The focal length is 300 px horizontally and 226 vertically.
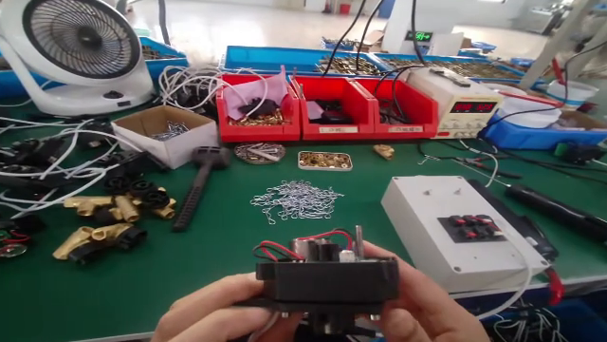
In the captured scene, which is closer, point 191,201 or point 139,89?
point 191,201

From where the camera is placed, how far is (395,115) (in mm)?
776

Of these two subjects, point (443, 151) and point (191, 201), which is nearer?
point (191, 201)

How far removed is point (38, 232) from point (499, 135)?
88.5 cm

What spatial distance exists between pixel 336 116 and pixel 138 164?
0.45 metres

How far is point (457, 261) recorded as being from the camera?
31.8cm

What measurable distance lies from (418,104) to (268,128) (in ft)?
1.23

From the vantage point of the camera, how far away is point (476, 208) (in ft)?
1.30

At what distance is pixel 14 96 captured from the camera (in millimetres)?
672

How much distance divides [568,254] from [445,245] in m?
0.27

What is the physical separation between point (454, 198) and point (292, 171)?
0.925 feet

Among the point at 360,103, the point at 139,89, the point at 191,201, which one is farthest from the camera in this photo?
the point at 139,89

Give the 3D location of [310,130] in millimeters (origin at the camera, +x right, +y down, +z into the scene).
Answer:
(15, -113, 627)

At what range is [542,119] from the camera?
66.2 cm

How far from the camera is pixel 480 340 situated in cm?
15.4

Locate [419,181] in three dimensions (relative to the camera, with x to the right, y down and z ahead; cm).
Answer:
(17.6, 2.0, 44.8)

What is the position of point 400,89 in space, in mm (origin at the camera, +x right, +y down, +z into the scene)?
(253, -283, 773)

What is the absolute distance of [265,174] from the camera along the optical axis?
551 millimetres

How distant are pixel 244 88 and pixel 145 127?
23.1cm

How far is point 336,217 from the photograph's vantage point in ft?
1.50

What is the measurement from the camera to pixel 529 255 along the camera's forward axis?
0.33 m

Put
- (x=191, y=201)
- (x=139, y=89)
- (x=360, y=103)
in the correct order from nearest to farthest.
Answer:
(x=191, y=201) < (x=360, y=103) < (x=139, y=89)
